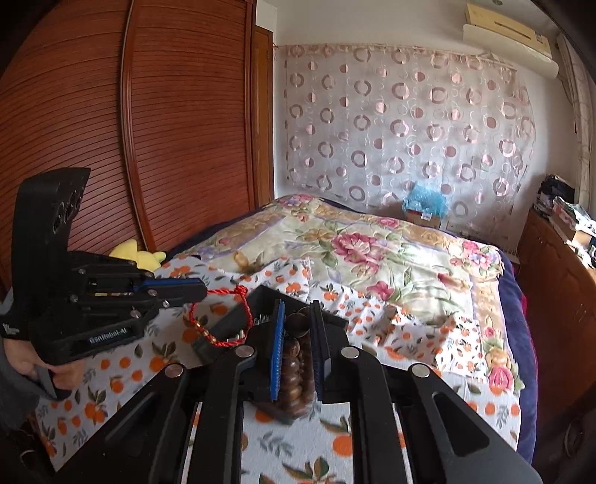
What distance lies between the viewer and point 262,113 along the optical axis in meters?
1.859

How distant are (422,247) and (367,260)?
34.8cm

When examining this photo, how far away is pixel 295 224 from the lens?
1214 mm

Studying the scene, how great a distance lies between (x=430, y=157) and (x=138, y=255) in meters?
1.970

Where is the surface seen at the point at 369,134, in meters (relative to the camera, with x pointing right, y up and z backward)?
(0.603, 0.965, -1.667)

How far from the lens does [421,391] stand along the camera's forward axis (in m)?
0.054

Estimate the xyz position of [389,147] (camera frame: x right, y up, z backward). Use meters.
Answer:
(0.765, 0.850, -1.639)

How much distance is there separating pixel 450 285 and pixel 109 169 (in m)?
1.418

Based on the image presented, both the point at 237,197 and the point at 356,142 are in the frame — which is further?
the point at 356,142

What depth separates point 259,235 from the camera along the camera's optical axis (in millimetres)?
1036

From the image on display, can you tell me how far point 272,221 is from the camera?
46.23 inches

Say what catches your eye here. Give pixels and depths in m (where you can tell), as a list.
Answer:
- red cord (224, 317)
- floral quilt (373, 242): 1.079 m
- slatted wooden wardrobe (168, 130): 0.752 m

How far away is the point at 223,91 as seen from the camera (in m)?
0.902

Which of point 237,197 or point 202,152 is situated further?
point 237,197

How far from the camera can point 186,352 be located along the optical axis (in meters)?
0.262

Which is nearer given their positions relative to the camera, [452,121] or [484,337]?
[484,337]

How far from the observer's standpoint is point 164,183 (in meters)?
0.831

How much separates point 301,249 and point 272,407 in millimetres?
862
